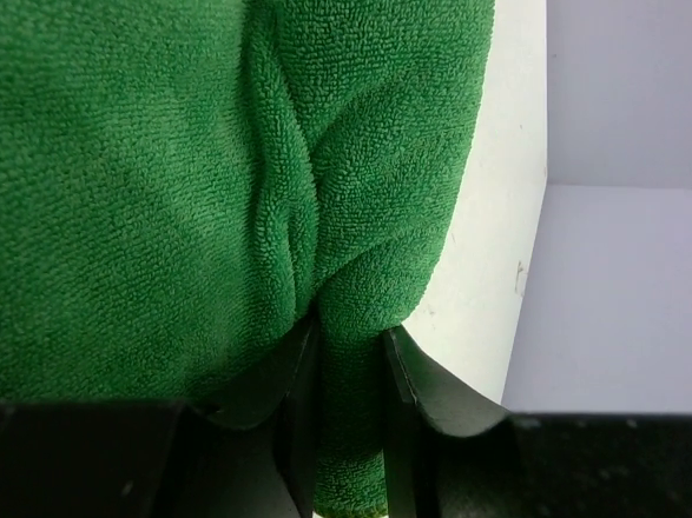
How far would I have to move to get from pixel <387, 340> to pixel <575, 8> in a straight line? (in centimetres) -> About 63.2 cm.
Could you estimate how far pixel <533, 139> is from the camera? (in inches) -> About 24.0 in.
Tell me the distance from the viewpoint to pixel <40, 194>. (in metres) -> About 0.077 m.
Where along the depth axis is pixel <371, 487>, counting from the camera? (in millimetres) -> About 128 mm.
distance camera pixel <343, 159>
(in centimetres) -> About 12.4 cm.
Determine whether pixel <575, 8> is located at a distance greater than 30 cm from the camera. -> Yes.
